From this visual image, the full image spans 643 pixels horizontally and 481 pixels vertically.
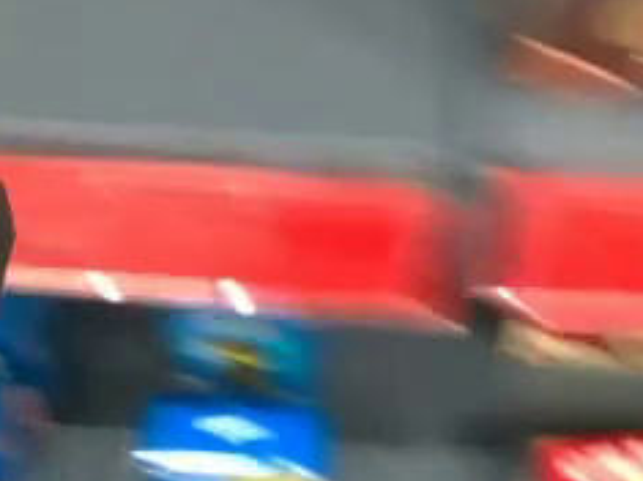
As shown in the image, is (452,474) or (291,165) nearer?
(291,165)

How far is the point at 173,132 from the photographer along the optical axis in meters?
0.265

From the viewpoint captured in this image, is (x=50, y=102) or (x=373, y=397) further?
(x=373, y=397)

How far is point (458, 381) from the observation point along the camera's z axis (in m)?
0.674

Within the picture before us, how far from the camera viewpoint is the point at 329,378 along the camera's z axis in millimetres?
672

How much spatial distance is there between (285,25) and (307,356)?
33.8 cm

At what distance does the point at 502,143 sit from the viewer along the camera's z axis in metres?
0.267

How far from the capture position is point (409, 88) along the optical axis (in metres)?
0.277

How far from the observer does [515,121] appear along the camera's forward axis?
0.271m

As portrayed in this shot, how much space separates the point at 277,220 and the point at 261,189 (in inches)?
0.44

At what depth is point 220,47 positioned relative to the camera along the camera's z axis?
284 millimetres

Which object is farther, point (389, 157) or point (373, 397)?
point (373, 397)

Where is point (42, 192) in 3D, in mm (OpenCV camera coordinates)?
(-85, -15, 269)

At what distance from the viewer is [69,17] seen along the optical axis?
28.9 centimetres

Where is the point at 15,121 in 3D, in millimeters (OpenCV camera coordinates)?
(-92, -36, 265)

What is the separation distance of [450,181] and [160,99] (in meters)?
0.092

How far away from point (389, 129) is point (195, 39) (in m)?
0.071

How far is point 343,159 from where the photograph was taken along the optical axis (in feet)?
0.873

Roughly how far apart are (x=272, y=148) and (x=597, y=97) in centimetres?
10.3

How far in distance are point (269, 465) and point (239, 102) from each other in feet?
0.953

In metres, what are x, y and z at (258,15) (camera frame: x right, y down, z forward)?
(-0.021, -0.075, 0.293)
